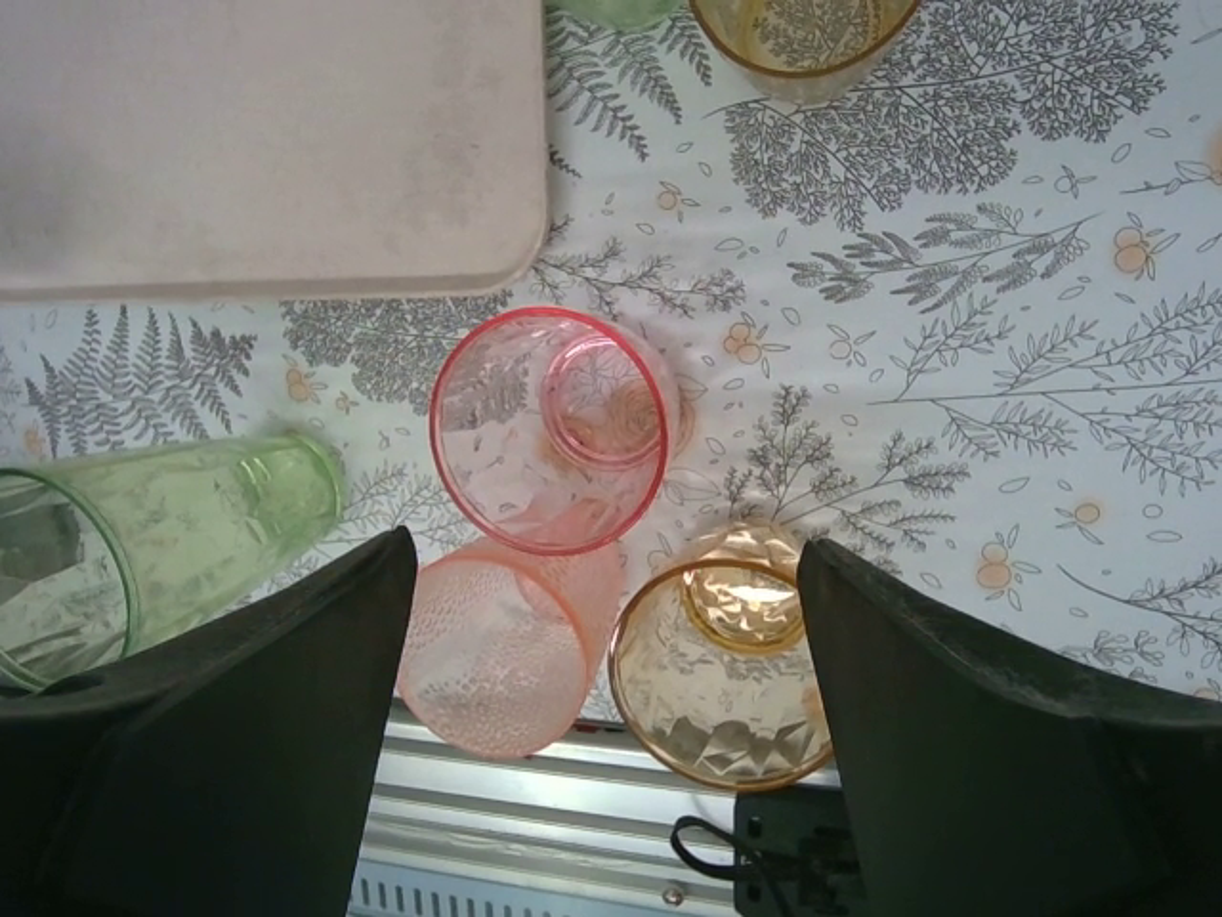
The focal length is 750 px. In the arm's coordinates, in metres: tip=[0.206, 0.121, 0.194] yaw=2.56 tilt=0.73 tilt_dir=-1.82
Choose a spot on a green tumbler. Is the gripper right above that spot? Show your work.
Green tumbler: at (128, 549)
Going straight down, the gripper lands at: (729, 423)
Offset right in the image: about -0.179 m
Offset up in the image: about -0.030 m
Image right, in the arm's axes = (cos(yaw), sin(yaw)) = (cos(2.56), sin(2.56)) = (-0.836, 0.549)
Image up, in the arm's axes = (-sin(yaw), cos(yaw)) = (-0.549, -0.836)
Move = offset right * image right + offset up * image up = -0.179 * (-0.836, 0.549) + (-0.030) * (-0.549, -0.836) = (0.166, -0.073) m
Target = tip + move = (0.206, 0.121) + (0.166, -0.073) = (0.372, 0.048) m
Length of the move = sqrt(0.166^2 + (-0.073)^2) = 0.181 m
Lined up (within 0.02 m)? 0.181 >= 0.02, so no
